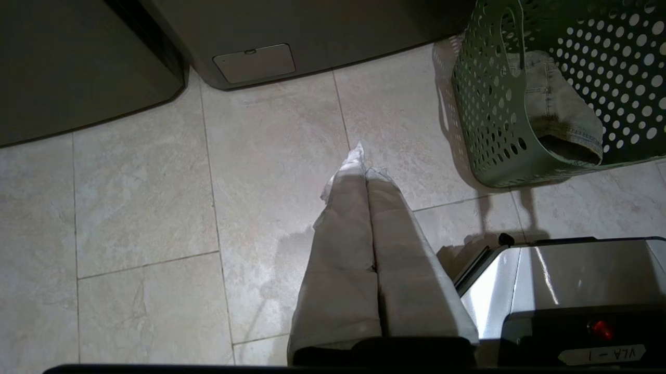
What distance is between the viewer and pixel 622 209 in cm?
69.4

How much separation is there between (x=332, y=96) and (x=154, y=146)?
425 mm

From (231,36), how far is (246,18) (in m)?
0.053

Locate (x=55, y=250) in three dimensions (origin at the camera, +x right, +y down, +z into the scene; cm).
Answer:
(-61.1, 13.8, 73.5)

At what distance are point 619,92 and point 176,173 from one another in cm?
87.5

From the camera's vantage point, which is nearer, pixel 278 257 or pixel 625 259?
pixel 625 259

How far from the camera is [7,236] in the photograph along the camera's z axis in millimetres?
747

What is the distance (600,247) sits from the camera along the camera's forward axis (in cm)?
45.4

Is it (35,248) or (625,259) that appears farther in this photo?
(35,248)

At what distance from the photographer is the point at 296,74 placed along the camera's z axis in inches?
30.15

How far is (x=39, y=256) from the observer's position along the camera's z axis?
2.409ft

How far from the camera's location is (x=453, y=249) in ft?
2.282

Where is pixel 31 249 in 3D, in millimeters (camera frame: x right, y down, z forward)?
(-665, 136, 738)

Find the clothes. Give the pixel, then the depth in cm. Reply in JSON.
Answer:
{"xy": [551, 98], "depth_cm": 64.6}

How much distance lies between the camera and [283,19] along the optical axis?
0.600 metres

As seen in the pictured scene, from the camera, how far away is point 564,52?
67.7 centimetres

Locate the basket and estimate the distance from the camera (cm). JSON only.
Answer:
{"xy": [489, 135], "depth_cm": 57.4}

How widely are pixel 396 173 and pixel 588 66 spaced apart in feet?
1.346
